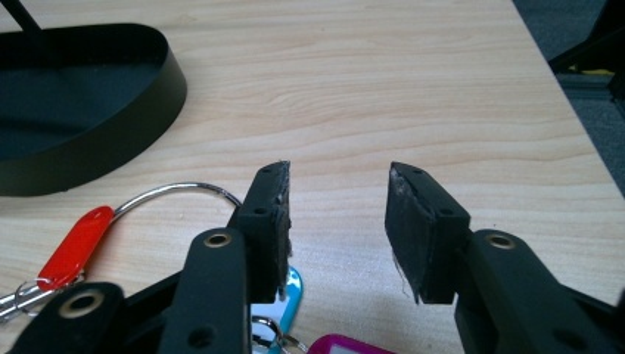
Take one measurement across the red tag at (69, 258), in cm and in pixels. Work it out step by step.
Actual span ≈ 4.5 cm
Edge pixels: (47, 289), (107, 206)
Span in the image = √((107 − 47)² + (289 − 206)²) = 102 px
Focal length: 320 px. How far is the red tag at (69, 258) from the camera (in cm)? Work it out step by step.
Distance = focal length × actual span / span in the image = 320 × 4.5 / 102 = 14.1 cm
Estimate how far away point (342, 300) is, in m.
0.127
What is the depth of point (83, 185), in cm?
18.9
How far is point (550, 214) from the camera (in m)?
0.139
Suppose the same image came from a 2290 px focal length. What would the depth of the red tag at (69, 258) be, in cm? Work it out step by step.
Distance = focal length × actual span / span in the image = 2290 × 4.5 / 102 = 101.0 cm
